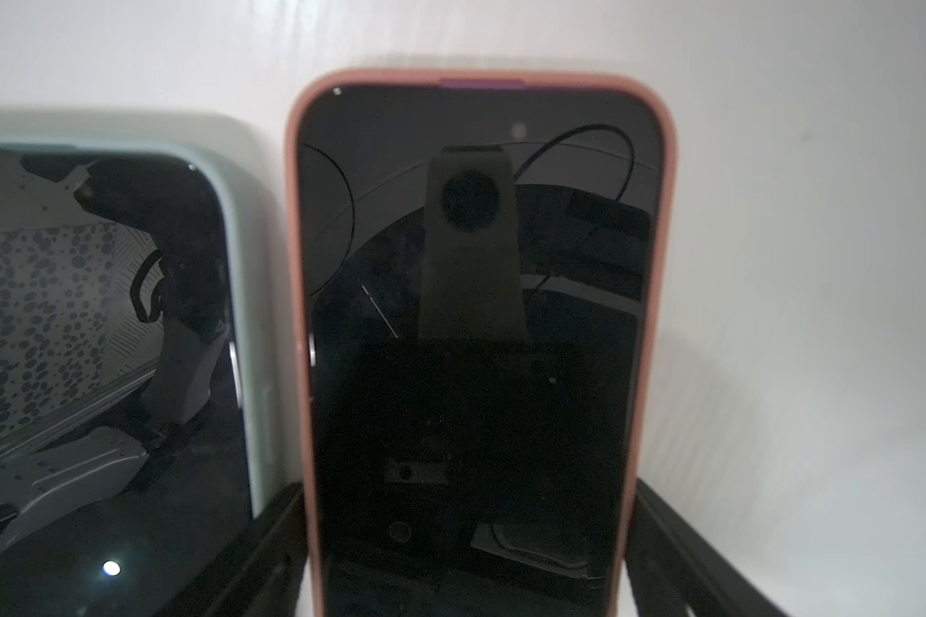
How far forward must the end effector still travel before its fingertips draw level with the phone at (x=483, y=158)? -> 1.4 centimeters
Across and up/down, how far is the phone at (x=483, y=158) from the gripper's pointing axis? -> 0.4 centimeters right, 7.6 centimeters up
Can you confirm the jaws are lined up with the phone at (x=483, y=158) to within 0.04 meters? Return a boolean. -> False
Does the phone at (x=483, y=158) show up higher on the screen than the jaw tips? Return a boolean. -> True
